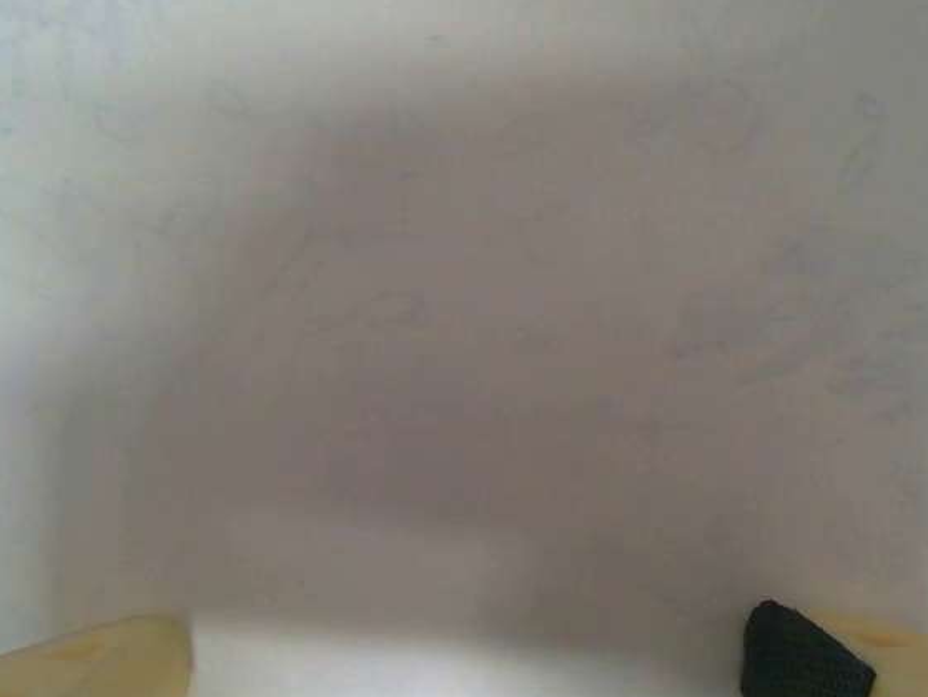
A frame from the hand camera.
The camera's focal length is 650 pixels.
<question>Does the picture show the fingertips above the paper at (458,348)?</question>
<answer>no</answer>
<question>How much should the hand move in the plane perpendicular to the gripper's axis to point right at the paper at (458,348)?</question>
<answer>left by 0.1 inches, up by 1.6 inches</answer>
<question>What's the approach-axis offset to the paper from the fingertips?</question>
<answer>0.5 inches</answer>
